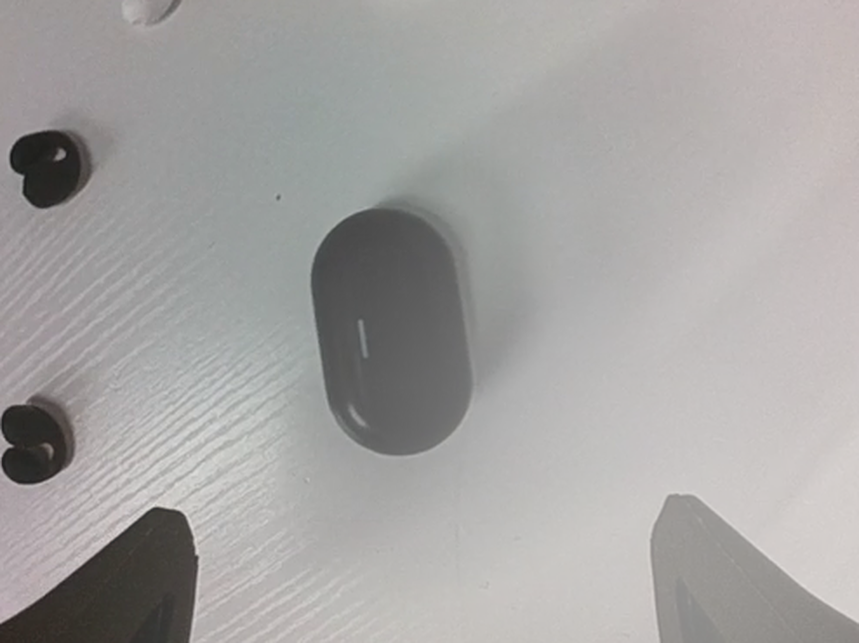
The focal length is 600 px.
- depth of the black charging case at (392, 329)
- approximately 0.150 metres
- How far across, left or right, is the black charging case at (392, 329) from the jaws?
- left 0.006 metres
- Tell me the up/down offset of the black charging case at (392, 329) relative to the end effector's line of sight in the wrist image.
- up 0.002 metres
